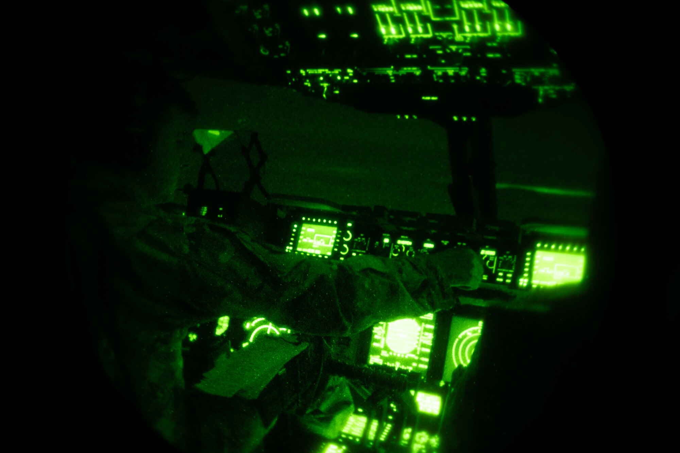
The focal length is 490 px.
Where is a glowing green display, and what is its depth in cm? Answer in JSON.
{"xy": [461, 343], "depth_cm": 117.2}
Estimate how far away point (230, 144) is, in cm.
161.2
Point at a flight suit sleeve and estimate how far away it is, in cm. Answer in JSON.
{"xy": [281, 280], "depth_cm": 86.5}
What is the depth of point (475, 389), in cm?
77.8
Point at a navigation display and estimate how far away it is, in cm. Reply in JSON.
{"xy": [403, 343], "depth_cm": 123.2}
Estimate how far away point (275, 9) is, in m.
0.920
